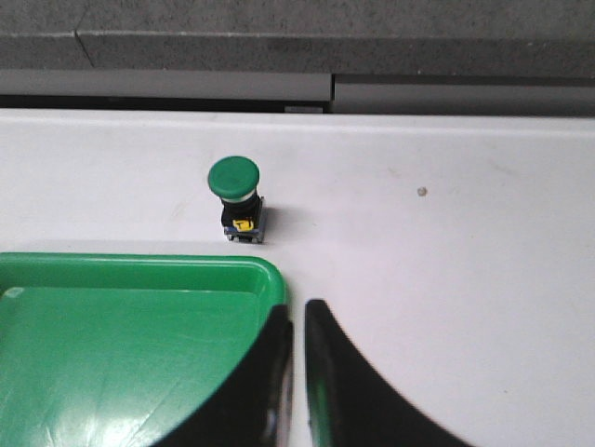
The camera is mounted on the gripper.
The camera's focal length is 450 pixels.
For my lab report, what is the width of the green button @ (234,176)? ~3.6 cm
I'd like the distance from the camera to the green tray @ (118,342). ~34.3 cm
